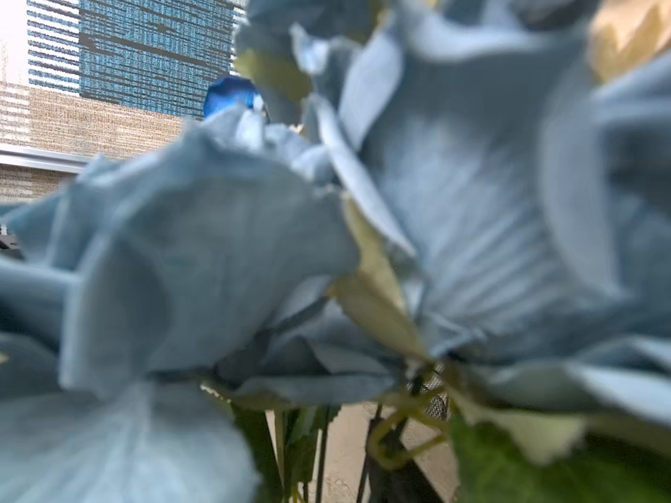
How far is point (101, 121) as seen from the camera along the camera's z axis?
53.1 centimetres

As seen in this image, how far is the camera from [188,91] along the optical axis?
599 millimetres

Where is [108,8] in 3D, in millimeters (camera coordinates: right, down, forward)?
(-393, -393, 512)

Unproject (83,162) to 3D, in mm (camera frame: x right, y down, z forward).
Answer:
(-438, -145, 506)

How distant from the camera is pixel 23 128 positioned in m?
0.475

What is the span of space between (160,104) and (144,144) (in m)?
0.078

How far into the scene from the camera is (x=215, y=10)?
60.2cm

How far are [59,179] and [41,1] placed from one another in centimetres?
26.2

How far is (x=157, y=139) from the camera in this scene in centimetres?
58.3

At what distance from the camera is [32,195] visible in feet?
1.618

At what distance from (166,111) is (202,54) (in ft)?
0.415

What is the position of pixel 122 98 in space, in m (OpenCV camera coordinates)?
(-0.390, -0.263, 0.543)

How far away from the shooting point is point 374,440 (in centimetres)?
8.4

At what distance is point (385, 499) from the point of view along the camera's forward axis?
3.20 inches

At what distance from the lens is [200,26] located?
593 mm
